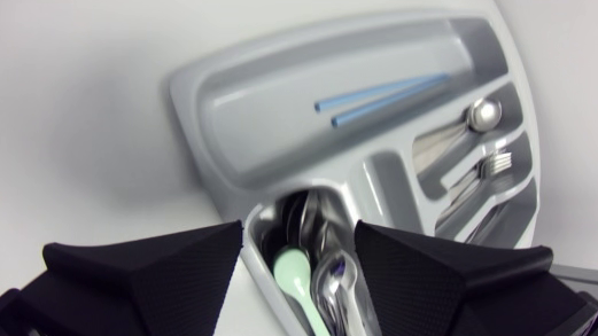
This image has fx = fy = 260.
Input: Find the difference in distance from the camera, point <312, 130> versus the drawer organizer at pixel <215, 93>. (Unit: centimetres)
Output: Close to 3.0 centimeters.
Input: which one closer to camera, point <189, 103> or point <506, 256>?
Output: It's point <506, 256>.
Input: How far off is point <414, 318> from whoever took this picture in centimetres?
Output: About 6.5 centimeters from the camera.
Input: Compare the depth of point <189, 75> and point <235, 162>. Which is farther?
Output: Point <235, 162> is further.
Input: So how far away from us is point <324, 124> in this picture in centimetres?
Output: I'd say 19.4 centimeters.
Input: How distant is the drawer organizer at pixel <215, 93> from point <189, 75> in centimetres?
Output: Close to 3.1 centimeters.
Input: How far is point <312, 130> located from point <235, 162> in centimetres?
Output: Around 6.1 centimeters, point to point.
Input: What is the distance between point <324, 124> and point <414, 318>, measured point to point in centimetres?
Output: The distance is about 15.2 centimeters.
